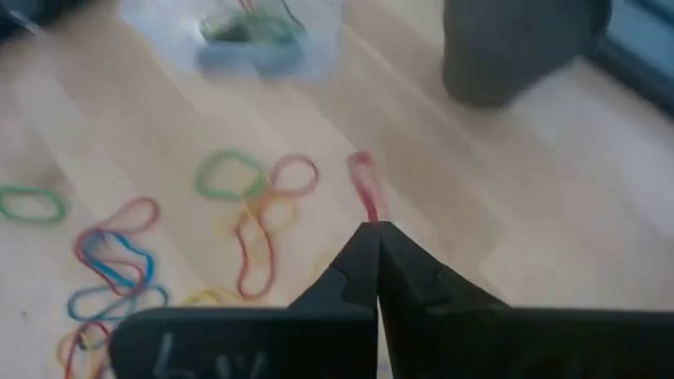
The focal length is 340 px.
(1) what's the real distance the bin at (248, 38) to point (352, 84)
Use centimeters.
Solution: 13.2
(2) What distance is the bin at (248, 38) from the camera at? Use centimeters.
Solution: 38.2
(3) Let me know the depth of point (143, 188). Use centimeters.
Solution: 33.4
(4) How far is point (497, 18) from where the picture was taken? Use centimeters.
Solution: 27.5
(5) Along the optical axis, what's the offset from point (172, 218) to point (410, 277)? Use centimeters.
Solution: -25.3
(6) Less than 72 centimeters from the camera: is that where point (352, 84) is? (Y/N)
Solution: Y
